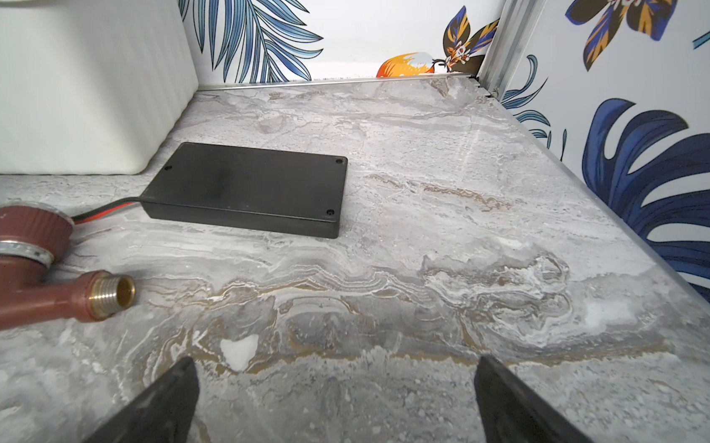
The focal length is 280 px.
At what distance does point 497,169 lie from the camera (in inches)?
11.10

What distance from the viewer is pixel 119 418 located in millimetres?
65

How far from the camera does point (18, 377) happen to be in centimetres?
14.1

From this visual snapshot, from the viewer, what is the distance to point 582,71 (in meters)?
0.328

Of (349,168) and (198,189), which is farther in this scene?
(349,168)

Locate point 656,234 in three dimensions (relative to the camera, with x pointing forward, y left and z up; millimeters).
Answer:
(283, -283, -10)

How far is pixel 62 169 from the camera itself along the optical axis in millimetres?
220

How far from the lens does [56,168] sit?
0.218 metres

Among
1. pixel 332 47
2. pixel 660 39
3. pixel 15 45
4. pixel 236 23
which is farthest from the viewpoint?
pixel 332 47

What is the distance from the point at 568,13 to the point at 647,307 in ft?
1.032

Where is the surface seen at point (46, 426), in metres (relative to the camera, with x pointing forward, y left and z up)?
(0.130, 0.149, -0.093)

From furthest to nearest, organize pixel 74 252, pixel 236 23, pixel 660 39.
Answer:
1. pixel 236 23
2. pixel 660 39
3. pixel 74 252

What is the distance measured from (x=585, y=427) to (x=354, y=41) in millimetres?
428

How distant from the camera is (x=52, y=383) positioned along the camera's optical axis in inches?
5.57

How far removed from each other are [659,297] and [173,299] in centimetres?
32.3

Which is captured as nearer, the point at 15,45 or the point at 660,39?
the point at 15,45

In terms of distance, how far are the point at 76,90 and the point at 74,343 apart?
0.489 ft

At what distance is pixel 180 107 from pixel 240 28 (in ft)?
0.461

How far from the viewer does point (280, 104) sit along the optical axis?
0.331m

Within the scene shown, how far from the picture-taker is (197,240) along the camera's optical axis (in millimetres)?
205

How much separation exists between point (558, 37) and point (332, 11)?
0.282 meters

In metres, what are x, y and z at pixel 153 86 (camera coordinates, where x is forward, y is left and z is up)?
(0.238, 0.180, 0.113)

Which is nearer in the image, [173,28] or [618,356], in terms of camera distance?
[618,356]
